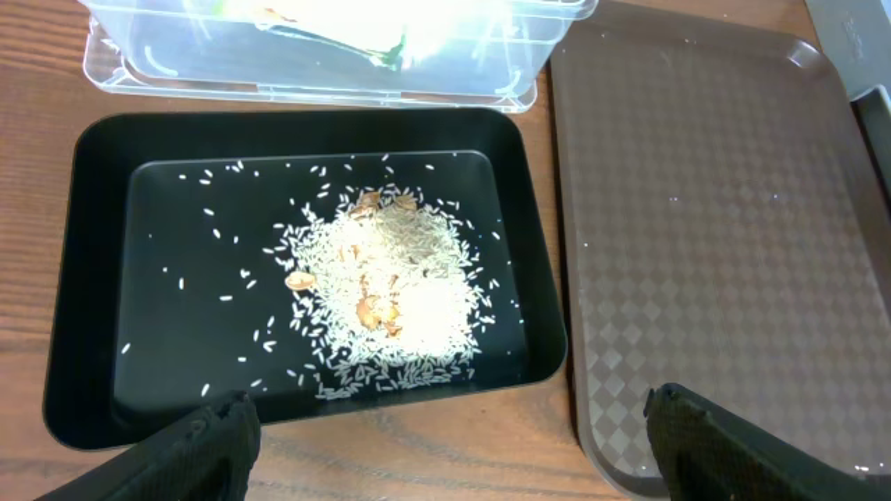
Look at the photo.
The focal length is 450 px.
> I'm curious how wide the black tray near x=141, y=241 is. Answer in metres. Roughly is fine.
About 0.19 m.
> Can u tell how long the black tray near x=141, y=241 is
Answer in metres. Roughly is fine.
About 0.27 m.
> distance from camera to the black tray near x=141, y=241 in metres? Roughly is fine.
About 0.28 m.
